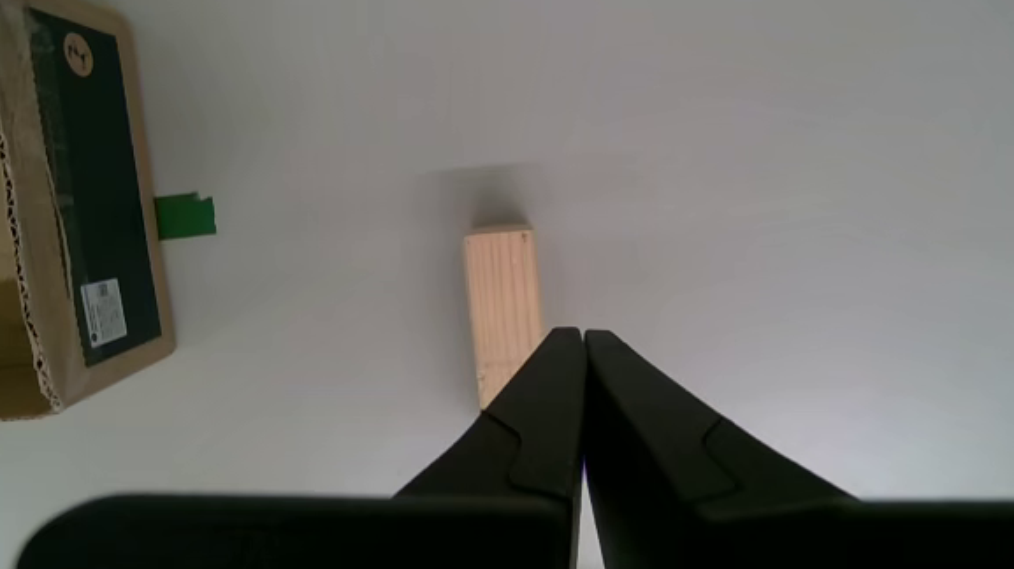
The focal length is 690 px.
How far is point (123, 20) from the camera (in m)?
0.387
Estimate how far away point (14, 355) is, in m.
0.402
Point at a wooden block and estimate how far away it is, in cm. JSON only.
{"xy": [503, 290], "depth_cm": 34.8}
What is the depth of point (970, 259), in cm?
41.1
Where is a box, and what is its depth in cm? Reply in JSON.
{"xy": [58, 304], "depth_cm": 29.9}
